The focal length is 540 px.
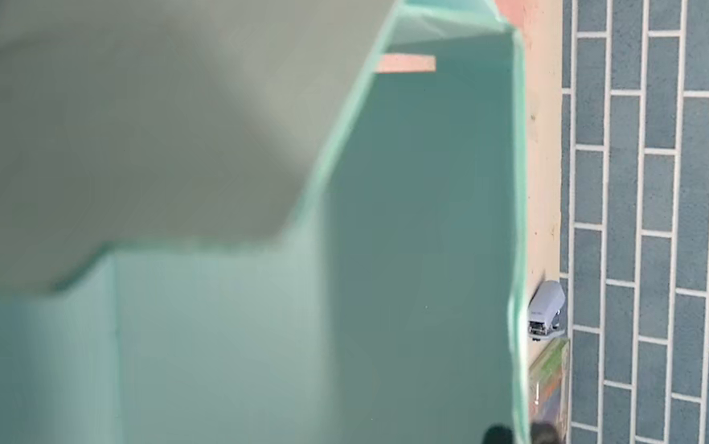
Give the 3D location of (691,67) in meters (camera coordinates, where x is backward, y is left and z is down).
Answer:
(-0.515, -0.367, -0.155)

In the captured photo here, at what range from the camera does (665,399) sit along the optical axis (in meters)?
0.624

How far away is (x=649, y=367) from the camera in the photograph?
0.627 metres

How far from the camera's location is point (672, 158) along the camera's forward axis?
1.807 ft

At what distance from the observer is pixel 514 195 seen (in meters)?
0.091

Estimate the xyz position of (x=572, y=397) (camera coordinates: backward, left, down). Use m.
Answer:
(-0.694, -0.284, 0.216)

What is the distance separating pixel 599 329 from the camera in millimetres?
651

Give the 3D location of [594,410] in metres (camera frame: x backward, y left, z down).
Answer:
(-0.682, -0.308, 0.230)

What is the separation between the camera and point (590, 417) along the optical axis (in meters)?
0.687

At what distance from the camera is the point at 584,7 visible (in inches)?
22.31

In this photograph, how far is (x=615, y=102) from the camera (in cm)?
57.3

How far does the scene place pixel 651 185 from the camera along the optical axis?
22.52 inches
